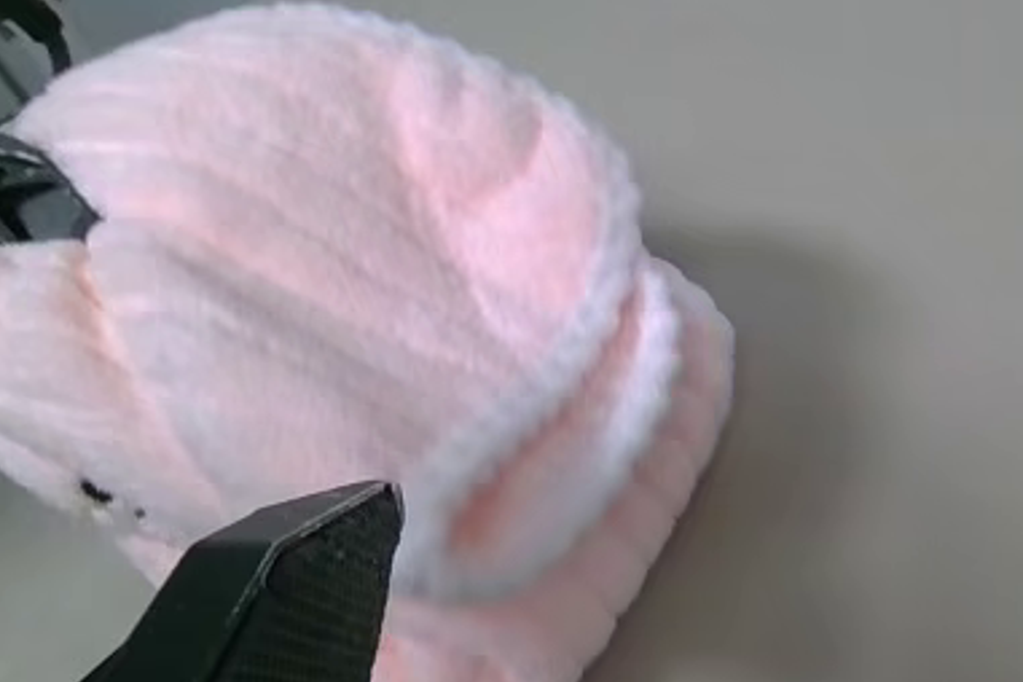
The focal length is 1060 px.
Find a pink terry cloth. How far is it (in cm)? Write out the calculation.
Position in the image: (363, 264)
Edges: (40, 97), (647, 567)
Size in the image = sqrt((647 - 40)^2 + (567 - 97)^2) = 768 px
Real size ≈ 14.8 cm
Distance = focal length * real size / size in the image = 1060 * 14.8 / 768 = 20.4 cm
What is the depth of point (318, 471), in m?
0.163
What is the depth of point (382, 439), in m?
0.171
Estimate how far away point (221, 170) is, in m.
0.190
